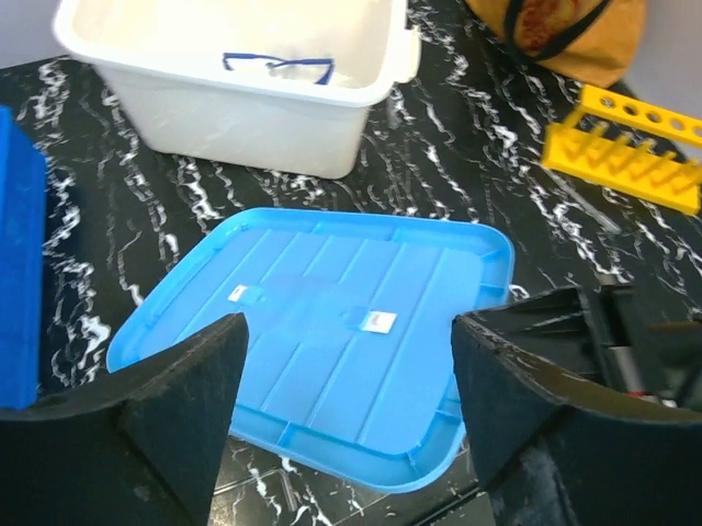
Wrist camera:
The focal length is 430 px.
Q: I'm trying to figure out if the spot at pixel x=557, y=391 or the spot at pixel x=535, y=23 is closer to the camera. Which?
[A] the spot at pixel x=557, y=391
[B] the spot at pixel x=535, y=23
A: A
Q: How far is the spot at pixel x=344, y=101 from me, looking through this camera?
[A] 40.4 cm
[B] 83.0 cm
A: A
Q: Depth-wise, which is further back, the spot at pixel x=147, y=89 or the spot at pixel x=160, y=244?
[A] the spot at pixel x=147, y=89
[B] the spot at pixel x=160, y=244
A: B
